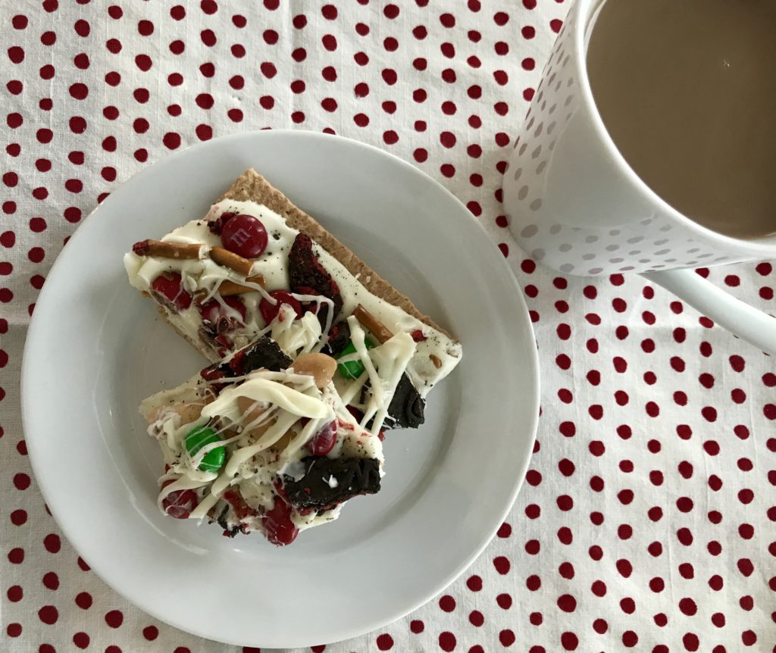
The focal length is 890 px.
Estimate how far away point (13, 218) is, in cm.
28.6
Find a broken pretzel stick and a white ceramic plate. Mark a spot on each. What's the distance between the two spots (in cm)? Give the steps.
Broken pretzel stick: at (167, 249), depth ≈ 26.0 cm
White ceramic plate: at (146, 356), depth ≈ 28.1 cm
Gap across the image ≈ 3.4 cm
Depth gap = 28.1 - 26.0 = 2.1 cm
Distance = √(gap across the image² + depth gap²) = √(3.4² + 2.1²) = 4.0 cm
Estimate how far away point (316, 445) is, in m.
0.255
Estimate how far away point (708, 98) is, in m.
0.222
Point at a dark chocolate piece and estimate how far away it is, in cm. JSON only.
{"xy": [320, 478], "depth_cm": 25.4}
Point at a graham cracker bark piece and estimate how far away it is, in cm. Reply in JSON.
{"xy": [323, 238], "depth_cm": 28.2}
